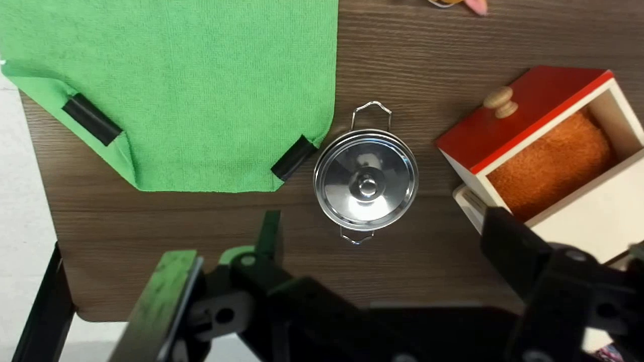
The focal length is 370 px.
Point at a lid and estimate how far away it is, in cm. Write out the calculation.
Position in the image: (365, 180)
Endpoints: (320, 202), (413, 156)
Size in pixels = √((413 - 320)² + (202 - 156)²) = 104 px
Real size ≈ 10.0 cm
Distance = focal length × real size / size in pixels = 370 × 10.0 / 104 = 35.6 cm
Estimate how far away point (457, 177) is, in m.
0.390
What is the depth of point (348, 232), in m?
0.408
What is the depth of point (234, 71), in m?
0.347
